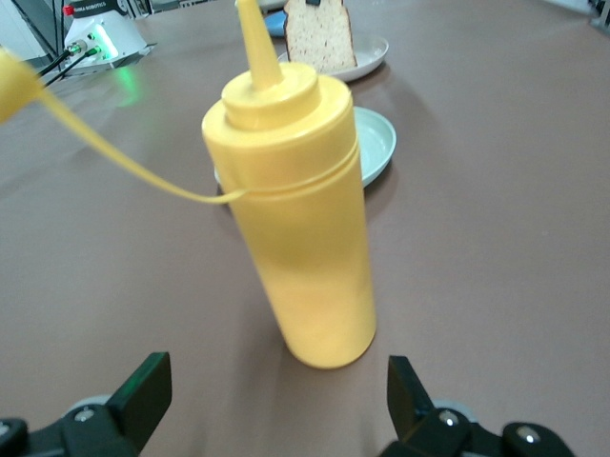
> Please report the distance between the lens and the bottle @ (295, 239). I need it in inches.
About 6.1 in.
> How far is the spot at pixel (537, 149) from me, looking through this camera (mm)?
About 367 mm.
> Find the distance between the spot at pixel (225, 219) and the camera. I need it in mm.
About 375 mm.
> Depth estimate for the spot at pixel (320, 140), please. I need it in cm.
About 13.1 cm.
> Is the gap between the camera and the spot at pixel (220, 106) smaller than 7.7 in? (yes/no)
Yes.
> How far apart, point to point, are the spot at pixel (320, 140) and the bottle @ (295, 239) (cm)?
About 4.4 cm.
